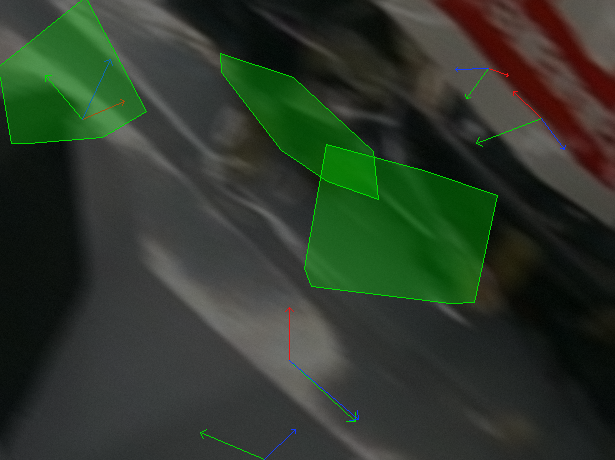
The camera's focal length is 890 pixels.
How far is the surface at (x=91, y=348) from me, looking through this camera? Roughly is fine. ~0.10 meters
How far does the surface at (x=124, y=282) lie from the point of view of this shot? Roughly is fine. ~0.10 meters
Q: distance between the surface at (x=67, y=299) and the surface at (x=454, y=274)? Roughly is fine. ~0.04 meters
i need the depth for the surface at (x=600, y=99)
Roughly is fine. ~0.11 meters
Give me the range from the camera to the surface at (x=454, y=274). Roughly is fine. ~0.10 meters
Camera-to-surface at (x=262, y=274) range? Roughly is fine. ~0.11 meters
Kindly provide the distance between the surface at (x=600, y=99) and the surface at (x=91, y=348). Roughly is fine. ~0.07 meters
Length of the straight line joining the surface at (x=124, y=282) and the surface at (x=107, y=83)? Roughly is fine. ~0.02 meters
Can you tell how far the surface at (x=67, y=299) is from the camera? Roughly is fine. ~0.10 meters
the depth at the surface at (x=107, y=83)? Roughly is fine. ~0.10 meters
